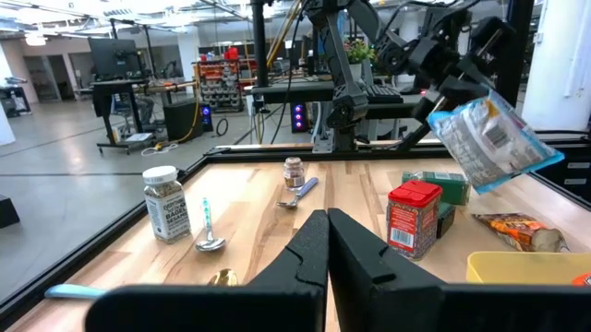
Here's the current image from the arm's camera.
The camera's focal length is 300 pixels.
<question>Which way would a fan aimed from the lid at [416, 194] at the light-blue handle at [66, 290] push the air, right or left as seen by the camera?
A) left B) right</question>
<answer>A</answer>
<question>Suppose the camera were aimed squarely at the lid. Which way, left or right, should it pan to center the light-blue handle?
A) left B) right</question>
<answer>A</answer>
